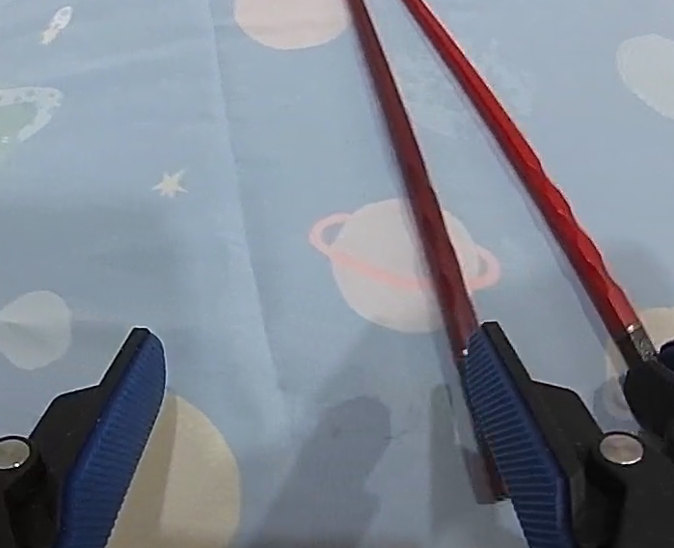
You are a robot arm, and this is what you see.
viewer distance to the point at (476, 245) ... 17.2 cm.
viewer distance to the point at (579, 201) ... 18.0 cm.
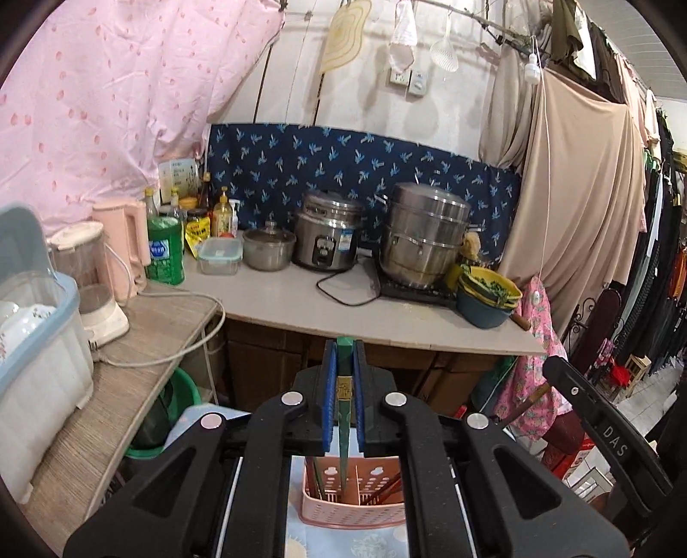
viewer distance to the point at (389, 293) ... 87.0 cm.
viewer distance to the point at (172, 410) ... 57.9 cm.
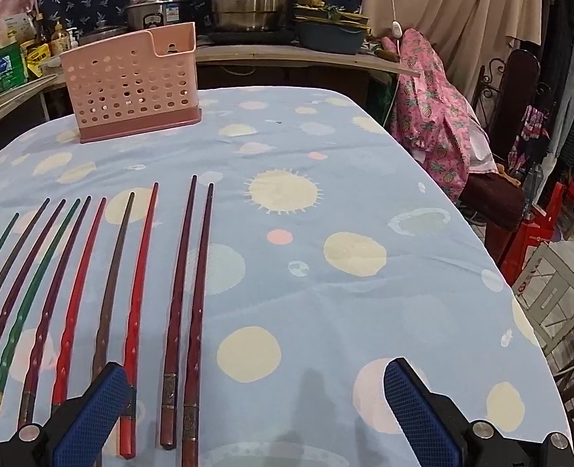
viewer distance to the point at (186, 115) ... 41.0 cm.
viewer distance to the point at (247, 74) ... 87.6 cm.
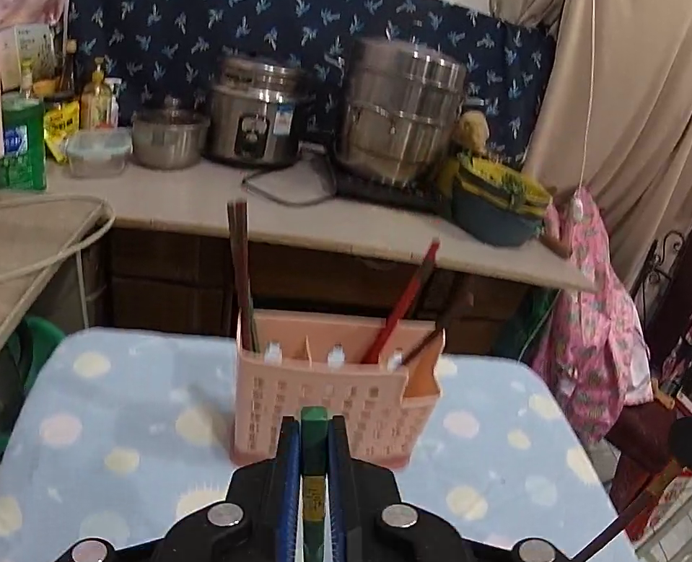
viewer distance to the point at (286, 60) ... 114.7 cm.
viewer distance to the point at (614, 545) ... 37.7 cm.
